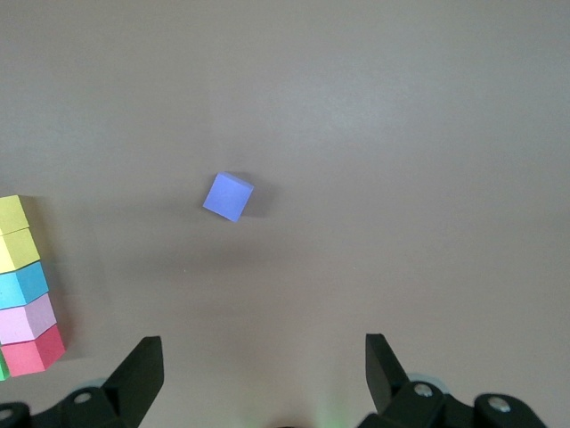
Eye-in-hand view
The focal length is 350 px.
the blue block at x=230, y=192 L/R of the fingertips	left
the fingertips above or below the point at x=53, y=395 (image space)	above
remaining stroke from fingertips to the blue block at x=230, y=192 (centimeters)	39.0
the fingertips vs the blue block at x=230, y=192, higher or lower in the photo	lower
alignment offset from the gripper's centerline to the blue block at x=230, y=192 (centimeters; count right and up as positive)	-7.5, 5.2
